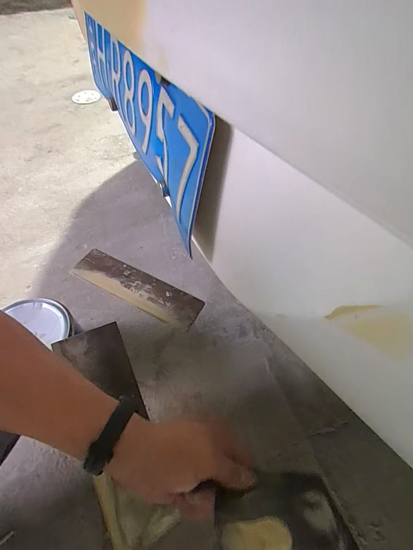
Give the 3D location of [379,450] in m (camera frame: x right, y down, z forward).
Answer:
(0.293, 0.296, 0.488)

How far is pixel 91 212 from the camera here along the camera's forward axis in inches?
32.89

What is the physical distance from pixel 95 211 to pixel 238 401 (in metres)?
0.644

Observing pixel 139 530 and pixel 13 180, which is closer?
pixel 139 530

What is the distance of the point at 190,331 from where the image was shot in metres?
0.635

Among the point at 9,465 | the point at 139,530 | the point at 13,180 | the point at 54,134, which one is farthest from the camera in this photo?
the point at 54,134

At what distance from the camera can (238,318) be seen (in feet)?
2.153

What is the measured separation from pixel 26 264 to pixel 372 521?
2.836 ft

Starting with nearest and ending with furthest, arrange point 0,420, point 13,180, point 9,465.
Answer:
1. point 0,420
2. point 9,465
3. point 13,180

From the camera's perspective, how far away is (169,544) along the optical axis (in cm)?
44.5

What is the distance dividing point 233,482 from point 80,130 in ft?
3.903

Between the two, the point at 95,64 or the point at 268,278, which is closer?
the point at 268,278

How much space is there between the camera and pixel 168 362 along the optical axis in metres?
0.597

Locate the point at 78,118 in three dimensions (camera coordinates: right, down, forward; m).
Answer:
(-0.502, -0.619, 1.130)

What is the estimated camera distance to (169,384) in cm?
57.6

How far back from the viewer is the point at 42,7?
1764 mm

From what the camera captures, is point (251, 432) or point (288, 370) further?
point (288, 370)

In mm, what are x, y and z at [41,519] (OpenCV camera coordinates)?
(-255, 381, 462)

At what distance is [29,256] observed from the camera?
0.739m

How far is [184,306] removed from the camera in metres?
0.670

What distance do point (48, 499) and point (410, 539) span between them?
1.840 ft

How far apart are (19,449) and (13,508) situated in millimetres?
81

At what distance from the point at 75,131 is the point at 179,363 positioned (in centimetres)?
95.2
